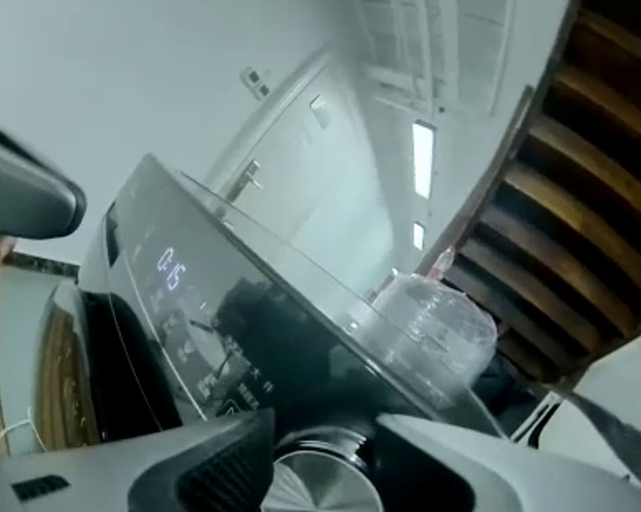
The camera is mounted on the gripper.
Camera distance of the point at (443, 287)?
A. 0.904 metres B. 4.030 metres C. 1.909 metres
A.
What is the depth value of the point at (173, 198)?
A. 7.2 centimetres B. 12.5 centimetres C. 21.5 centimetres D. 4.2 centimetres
C.
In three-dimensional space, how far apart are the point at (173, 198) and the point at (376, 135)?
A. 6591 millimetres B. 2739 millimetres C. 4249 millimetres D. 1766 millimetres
B.
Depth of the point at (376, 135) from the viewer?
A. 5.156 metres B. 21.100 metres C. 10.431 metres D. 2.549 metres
D.
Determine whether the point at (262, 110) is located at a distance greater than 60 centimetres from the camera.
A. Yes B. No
A.
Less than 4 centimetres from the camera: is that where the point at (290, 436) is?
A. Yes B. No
B.
